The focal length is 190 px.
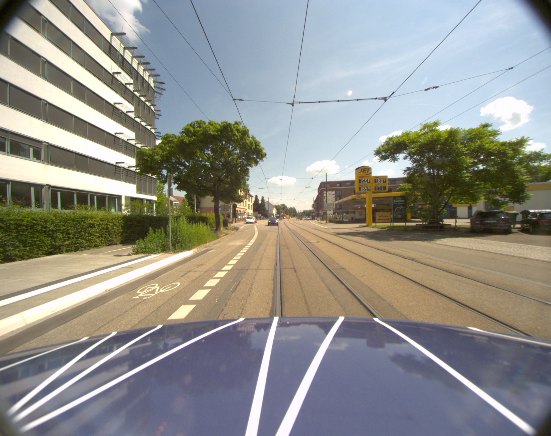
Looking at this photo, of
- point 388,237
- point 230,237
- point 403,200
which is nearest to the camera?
point 388,237

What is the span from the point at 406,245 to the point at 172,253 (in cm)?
1133

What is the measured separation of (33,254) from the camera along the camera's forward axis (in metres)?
7.12

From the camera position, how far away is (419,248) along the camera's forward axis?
9215 mm

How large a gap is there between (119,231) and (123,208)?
13.3m

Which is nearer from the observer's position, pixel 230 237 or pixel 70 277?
pixel 70 277

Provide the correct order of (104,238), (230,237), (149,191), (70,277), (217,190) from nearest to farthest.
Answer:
(70,277) → (104,238) → (230,237) → (217,190) → (149,191)

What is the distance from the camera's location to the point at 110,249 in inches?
403

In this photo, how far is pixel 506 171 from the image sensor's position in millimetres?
13586

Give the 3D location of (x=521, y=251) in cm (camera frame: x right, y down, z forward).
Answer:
(1018, 132, 804)

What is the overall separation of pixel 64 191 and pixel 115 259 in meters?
13.4

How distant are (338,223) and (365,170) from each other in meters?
12.9

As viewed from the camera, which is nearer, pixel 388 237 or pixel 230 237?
pixel 388 237

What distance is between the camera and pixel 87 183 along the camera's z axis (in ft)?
56.4

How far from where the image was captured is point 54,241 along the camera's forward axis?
7.82 meters

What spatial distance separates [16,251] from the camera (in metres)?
6.69

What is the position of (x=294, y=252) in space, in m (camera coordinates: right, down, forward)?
(0.82, 1.45, 8.70)

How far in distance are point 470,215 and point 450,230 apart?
43.2 m

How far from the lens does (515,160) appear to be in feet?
49.6

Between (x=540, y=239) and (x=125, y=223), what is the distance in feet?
74.7

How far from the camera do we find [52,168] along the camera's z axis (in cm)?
1455

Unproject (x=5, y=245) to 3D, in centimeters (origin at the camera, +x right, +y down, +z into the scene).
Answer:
(-891, 82, 635)
